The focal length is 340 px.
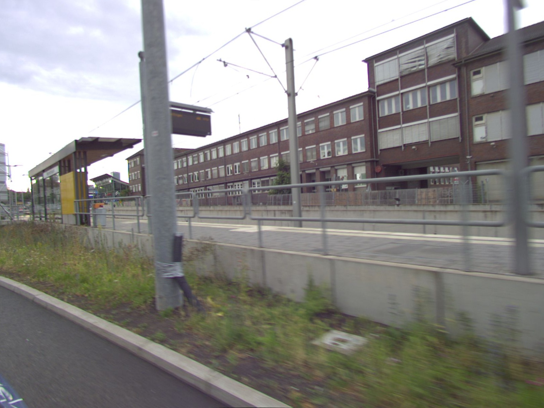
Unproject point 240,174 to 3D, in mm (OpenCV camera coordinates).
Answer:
(-5787, -5283, 62113)

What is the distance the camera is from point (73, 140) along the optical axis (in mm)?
12020

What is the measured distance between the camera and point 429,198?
3327 cm

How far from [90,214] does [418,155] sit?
35.9 meters

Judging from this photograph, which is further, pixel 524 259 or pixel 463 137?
pixel 463 137

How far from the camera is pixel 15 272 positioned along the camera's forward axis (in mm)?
7250

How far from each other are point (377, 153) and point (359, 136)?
304 centimetres

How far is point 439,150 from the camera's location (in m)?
36.8

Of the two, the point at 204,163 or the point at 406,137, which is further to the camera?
the point at 204,163

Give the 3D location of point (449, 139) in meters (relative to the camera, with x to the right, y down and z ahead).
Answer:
(18.42, -6.45, 35.98)

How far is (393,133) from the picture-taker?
132 ft

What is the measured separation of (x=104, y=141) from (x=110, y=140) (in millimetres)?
230

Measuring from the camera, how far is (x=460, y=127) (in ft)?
115

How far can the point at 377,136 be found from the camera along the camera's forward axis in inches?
1639

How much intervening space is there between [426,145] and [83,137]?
35311 millimetres

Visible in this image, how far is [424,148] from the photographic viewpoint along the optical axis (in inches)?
1495

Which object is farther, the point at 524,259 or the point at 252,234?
the point at 252,234

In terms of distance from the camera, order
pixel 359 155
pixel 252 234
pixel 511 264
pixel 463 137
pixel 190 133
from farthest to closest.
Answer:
1. pixel 359 155
2. pixel 463 137
3. pixel 190 133
4. pixel 252 234
5. pixel 511 264

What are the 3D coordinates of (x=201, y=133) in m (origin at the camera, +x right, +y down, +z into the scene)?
(-1.87, -1.83, 8.95)

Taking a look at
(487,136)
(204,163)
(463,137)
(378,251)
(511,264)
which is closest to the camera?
(511,264)

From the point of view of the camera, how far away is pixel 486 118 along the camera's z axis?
32.8m

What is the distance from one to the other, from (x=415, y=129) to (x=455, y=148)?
4.65 meters

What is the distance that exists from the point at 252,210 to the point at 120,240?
5.10 metres
